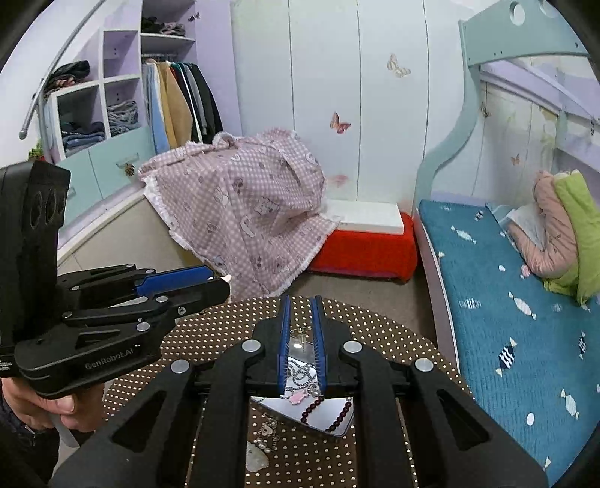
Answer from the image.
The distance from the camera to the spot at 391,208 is 1.33m.
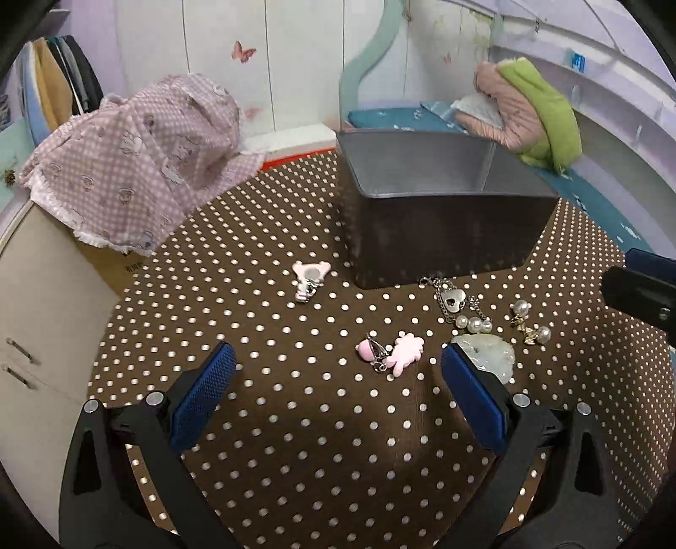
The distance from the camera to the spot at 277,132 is 1.21m.
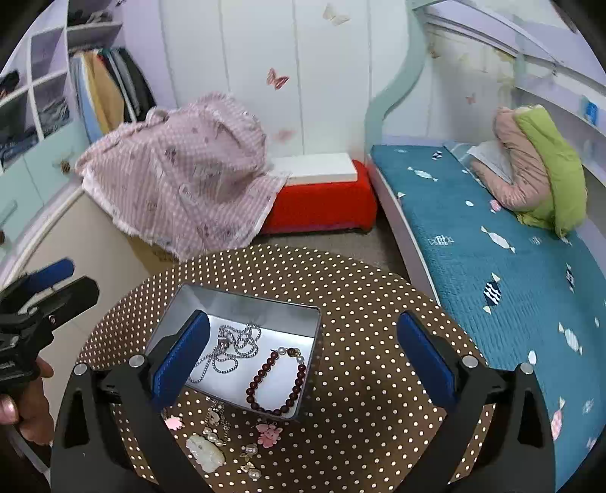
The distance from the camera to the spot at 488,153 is 0.86m.
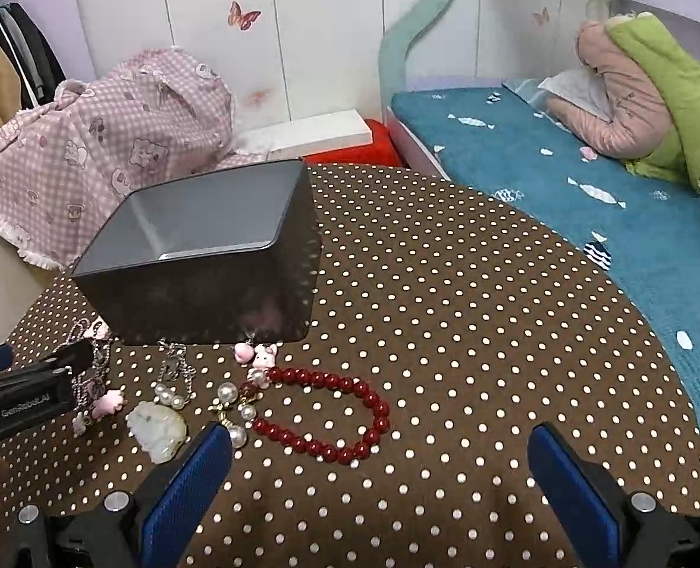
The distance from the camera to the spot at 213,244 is 0.28m.
